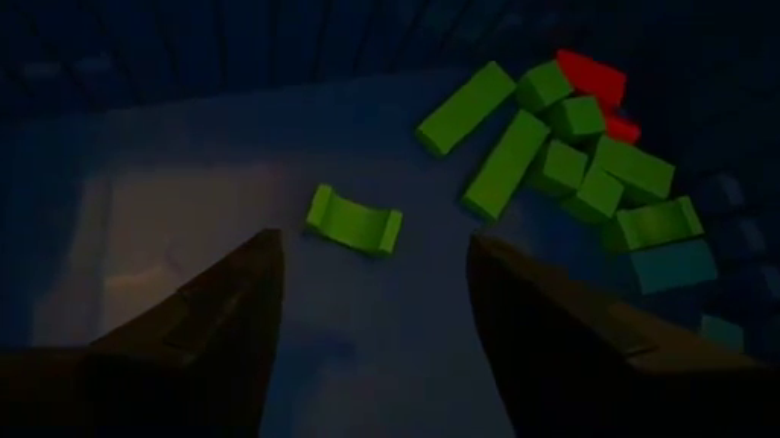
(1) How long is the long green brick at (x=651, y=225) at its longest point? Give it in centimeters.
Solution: 6.6 centimetres.
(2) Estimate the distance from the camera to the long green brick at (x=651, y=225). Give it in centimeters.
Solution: 35.0 centimetres.
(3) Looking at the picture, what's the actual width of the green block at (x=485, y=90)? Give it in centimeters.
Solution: 2.9 centimetres.
